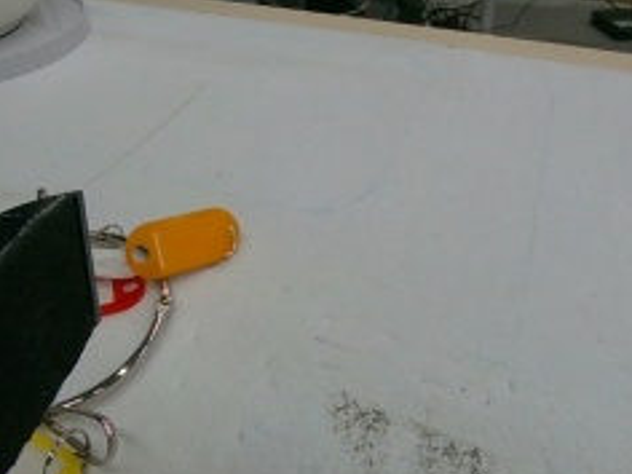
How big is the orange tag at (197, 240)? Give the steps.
Actual size ≈ 4.4 cm
Endpoints: (126, 258), (238, 230)
Size in pixels = √((238 − 126)² + (258 − 230)²) = 115 px
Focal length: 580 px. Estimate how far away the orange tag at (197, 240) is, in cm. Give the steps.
Distance = focal length × actual size ÷ size in pixels = 580 × 4.4 ÷ 115 = 22.2 cm
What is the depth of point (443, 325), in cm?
20.8
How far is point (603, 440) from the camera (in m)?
0.172
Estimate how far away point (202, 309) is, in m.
0.217
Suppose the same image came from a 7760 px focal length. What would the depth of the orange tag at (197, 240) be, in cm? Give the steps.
Distance = focal length × actual size ÷ size in pixels = 7760 × 4.4 ÷ 115 = 296.9 cm
